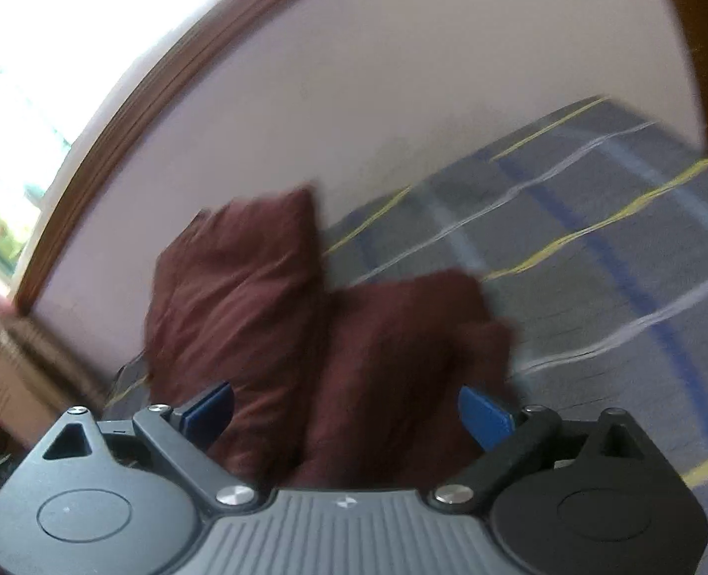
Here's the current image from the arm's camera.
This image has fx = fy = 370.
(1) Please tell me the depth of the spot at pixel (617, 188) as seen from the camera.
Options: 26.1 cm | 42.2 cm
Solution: 26.1 cm
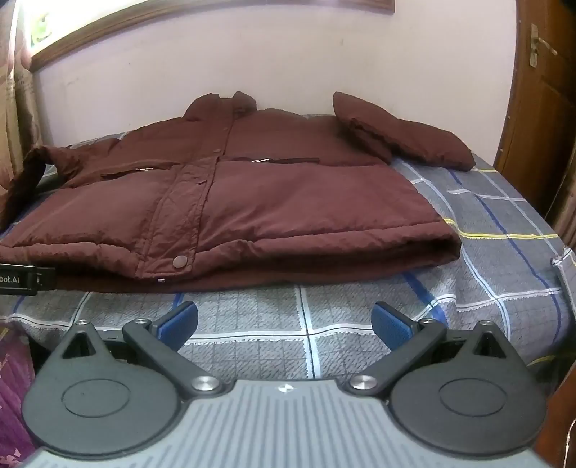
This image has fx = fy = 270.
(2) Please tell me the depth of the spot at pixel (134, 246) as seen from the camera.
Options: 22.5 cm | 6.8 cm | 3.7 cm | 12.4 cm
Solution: 22.5 cm
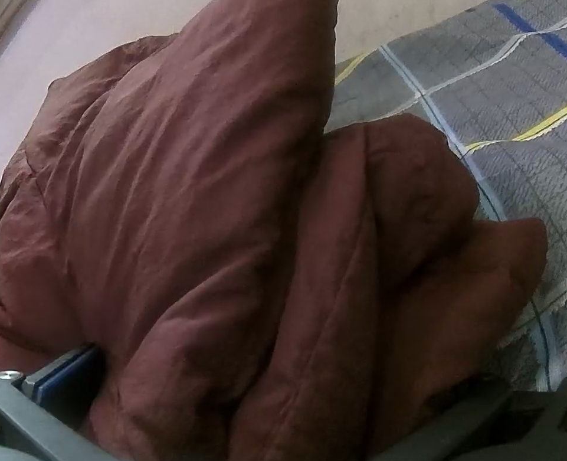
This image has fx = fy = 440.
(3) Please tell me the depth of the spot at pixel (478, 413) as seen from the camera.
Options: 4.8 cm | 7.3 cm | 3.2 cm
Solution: 7.3 cm
